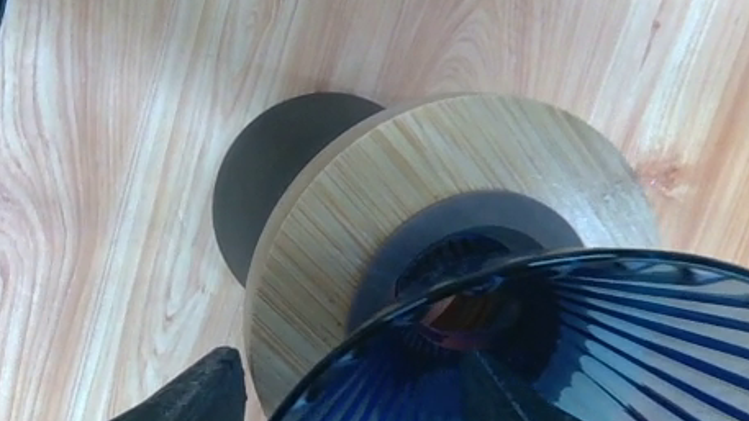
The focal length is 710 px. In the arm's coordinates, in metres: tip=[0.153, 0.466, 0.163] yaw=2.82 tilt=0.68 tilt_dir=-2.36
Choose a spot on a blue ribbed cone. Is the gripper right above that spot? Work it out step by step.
Blue ribbed cone: pixel (666, 343)
Spot straight below the gripper: (328, 365)
Gap right in the picture ~ 0.065 m
Gap up in the picture ~ 0.006 m
Picture right, in the arm's axes = (cos(yaw), sin(yaw)) = (cos(2.82), sin(2.82)) = (-0.949, 0.316)
Picture up, in the arm's axes = (-sin(yaw), cos(yaw)) = (-0.316, -0.949)
Move = gap right * picture right + gap up * picture up = 0.065 * (-0.949, 0.316) + 0.006 * (-0.316, -0.949) = (-0.064, 0.015) m
Target = tip + move = (0.153, 0.466) + (-0.064, 0.015) = (0.089, 0.481) m
Length of the move = sqrt((-0.064)**2 + 0.015**2) = 0.066 m
Lined up (within 0.02 m)? 0.066 >= 0.02, so no
